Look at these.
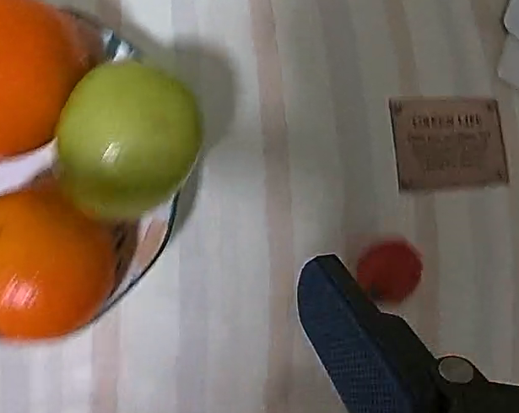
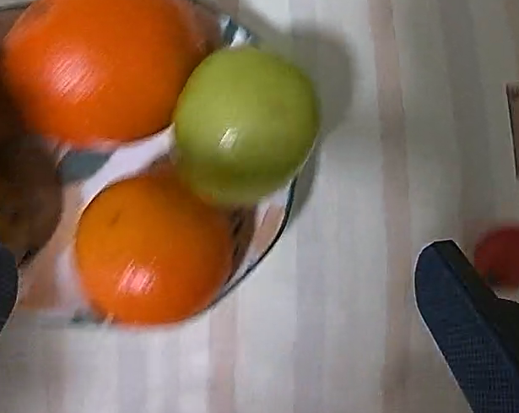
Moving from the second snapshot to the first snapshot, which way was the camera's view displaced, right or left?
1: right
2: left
1
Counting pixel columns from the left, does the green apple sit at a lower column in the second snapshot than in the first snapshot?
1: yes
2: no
2
